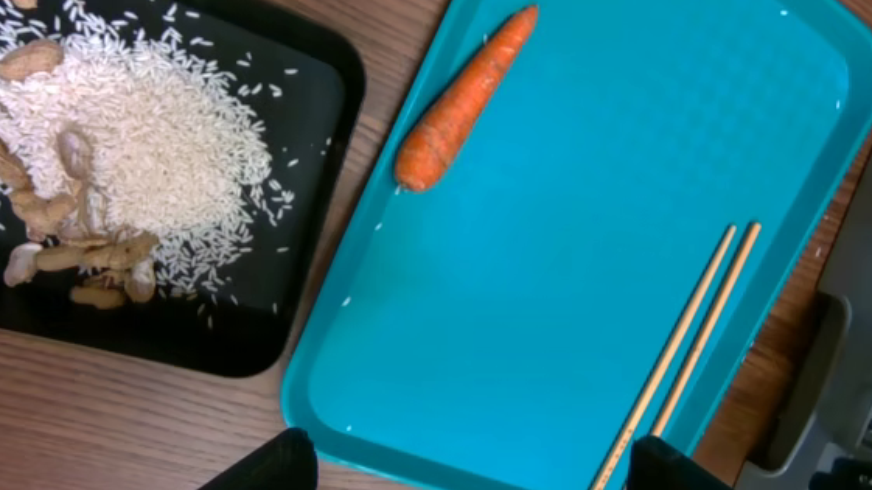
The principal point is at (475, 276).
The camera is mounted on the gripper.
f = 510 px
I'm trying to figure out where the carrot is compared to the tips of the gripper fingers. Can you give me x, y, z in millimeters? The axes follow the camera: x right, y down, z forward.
[-22, -107, 185]
